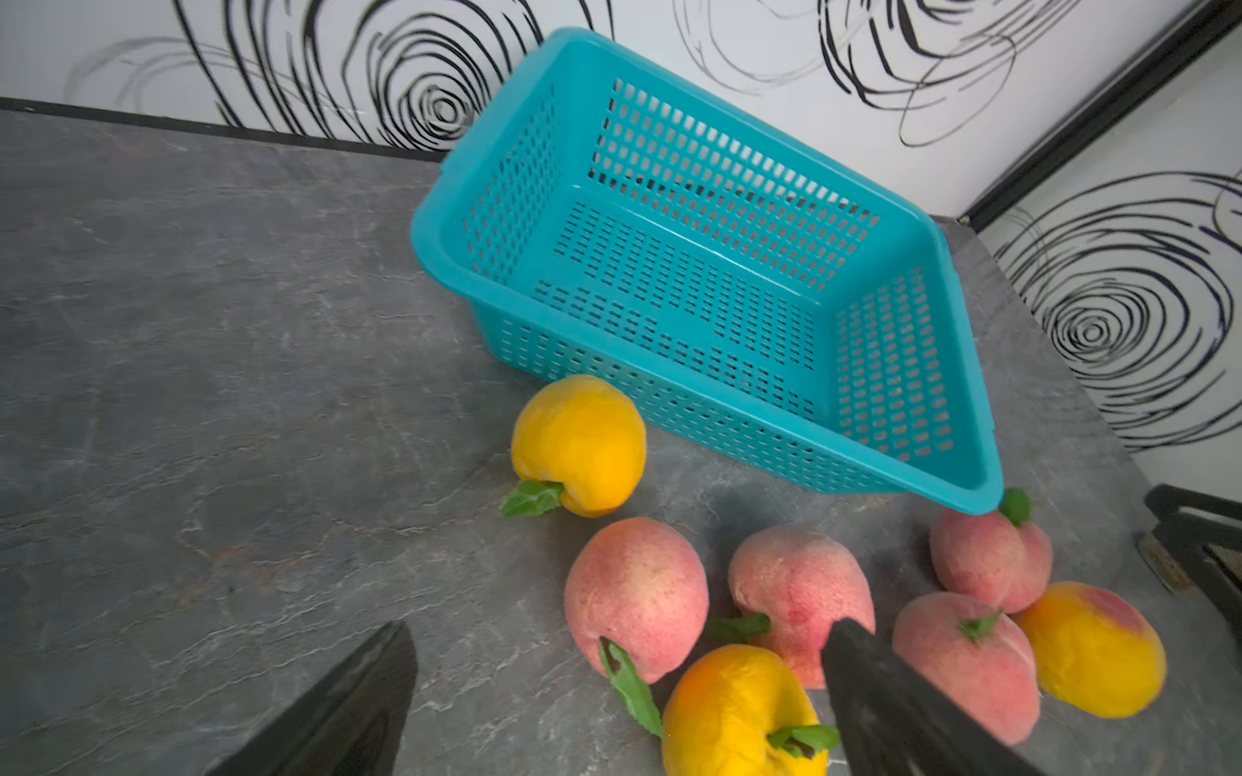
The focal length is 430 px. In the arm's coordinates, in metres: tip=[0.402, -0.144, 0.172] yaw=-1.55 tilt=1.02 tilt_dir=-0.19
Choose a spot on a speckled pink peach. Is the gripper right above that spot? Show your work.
Speckled pink peach: pixel (636, 588)
Spot straight below the gripper: (516, 651)
Error right in the image: about 0.042 m
Error up in the image: about 0.022 m
Image right, in the arm's axes = (cos(yaw), sin(yaw)) = (cos(-1.55), sin(-1.55)) = (0.021, -1.000)
Image up, in the arm's axes = (-sin(yaw), cos(yaw)) = (1.000, 0.021)
Move = error right * image right + error up * image up = 0.042 * (0.021, -1.000) + 0.022 * (1.000, 0.021) = (0.023, -0.042) m
Goal = tip + move = (0.402, -0.144) + (0.023, -0.042) = (0.425, -0.186) m
Distance to move = sqrt(0.023^2 + (-0.042)^2) = 0.048 m
Lined up (within 0.02 m)? 0.048 >= 0.02, so no
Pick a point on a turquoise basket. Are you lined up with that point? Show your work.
Turquoise basket: pixel (662, 251)
Spot straight below the gripper: (516, 651)
Error right in the image: about 0.098 m
Error up in the image: about 0.301 m
Image right, in the arm's axes = (cos(yaw), sin(yaw)) = (cos(-1.55), sin(-1.55)) = (0.021, -1.000)
Image up, in the arm's axes = (-sin(yaw), cos(yaw)) = (1.000, 0.021)
Move = error right * image right + error up * image up = 0.098 * (0.021, -1.000) + 0.301 * (1.000, 0.021) = (0.303, -0.092) m
Goal = tip + move = (0.402, -0.144) + (0.303, -0.092) = (0.705, -0.236) m
Distance to move = sqrt(0.303^2 + (-0.092)^2) = 0.317 m
Lined up (within 0.02 m)? 0.317 >= 0.02, so no
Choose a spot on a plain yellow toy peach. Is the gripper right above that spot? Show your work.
Plain yellow toy peach: pixel (1097, 648)
Spot straight below the gripper: (516, 651)
Error right in the image: about 0.366 m
Error up in the image: about 0.000 m
Image right, in the arm's axes = (cos(yaw), sin(yaw)) = (cos(-1.55), sin(-1.55)) = (0.021, -1.000)
Image up, in the arm's axes = (-sin(yaw), cos(yaw)) = (1.000, 0.021)
Move = error right * image right + error up * image up = 0.366 * (0.021, -1.000) + 0.000 * (1.000, 0.021) = (0.008, -0.366) m
Goal = tip + move = (0.402, -0.144) + (0.008, -0.366) = (0.410, -0.510) m
Distance to move = sqrt(0.008^2 + (-0.366)^2) = 0.366 m
Lined up (within 0.02 m)? 0.366 >= 0.02, so no
